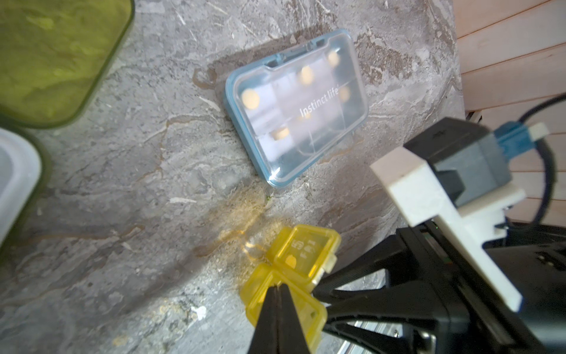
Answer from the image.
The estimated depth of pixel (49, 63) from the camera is 79 millimetres.
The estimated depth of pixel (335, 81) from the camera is 140 millimetres.
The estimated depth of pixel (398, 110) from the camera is 234 millimetres.
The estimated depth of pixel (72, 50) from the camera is 82 millimetres.
